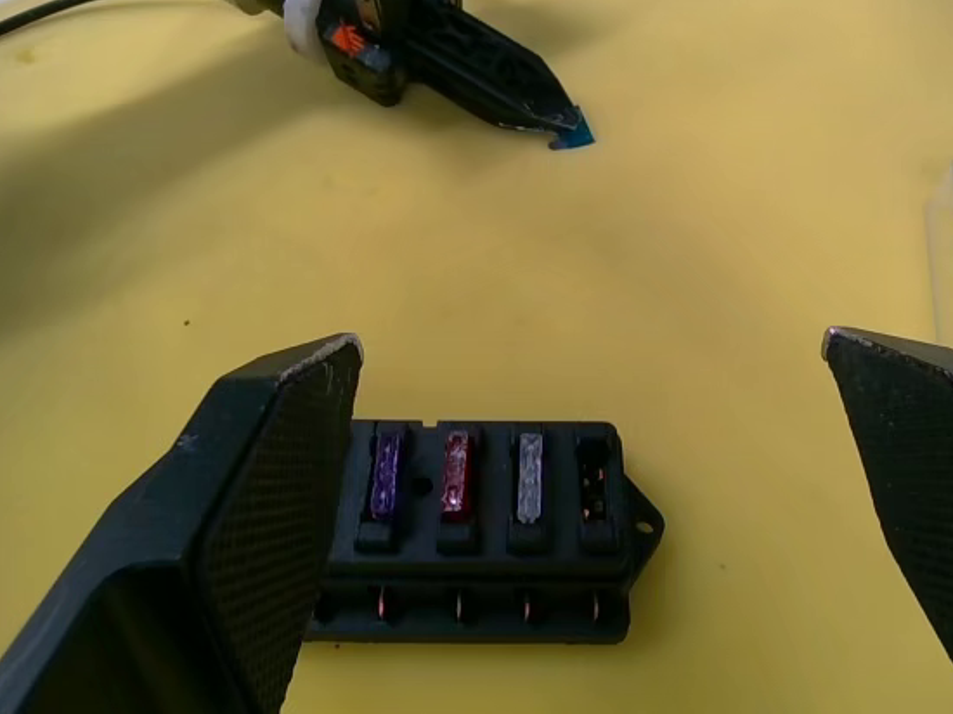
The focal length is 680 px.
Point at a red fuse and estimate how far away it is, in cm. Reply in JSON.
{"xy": [458, 444], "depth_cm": 15.6}
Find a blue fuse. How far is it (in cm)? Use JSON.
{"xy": [388, 441], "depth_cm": 15.7}
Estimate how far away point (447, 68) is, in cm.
26.4
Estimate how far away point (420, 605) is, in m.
0.15
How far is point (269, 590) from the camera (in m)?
0.07
